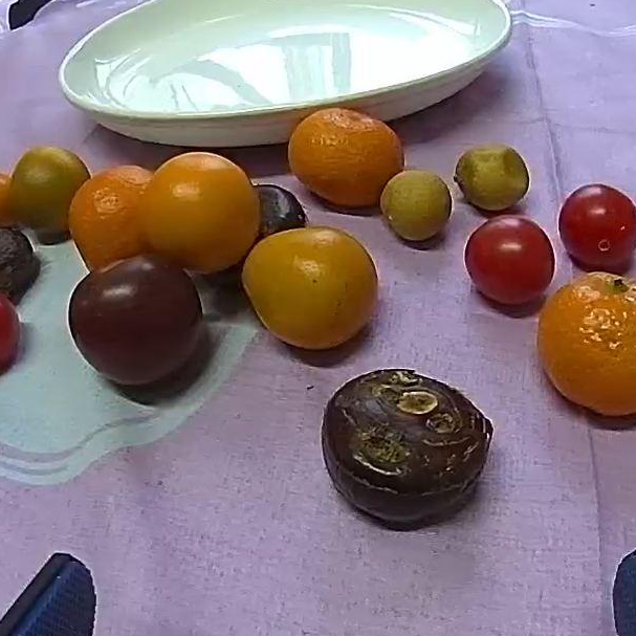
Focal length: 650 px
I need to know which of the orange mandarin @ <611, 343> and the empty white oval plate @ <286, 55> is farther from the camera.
The empty white oval plate is further away.

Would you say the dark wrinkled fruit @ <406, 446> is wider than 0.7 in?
Yes

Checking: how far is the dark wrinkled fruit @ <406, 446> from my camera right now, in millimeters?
About 146 mm from the camera.

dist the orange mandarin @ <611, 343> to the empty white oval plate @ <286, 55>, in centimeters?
Looks like 28.8 cm.

